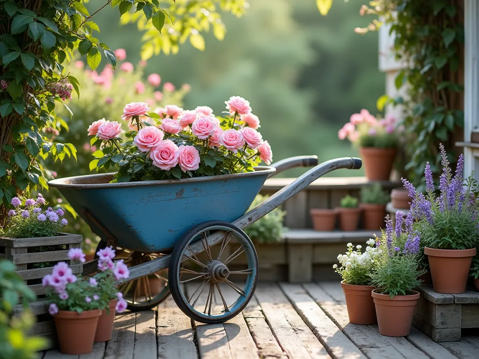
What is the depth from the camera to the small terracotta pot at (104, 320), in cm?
255.3
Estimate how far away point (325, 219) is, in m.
4.211
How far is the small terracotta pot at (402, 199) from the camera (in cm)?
388.1
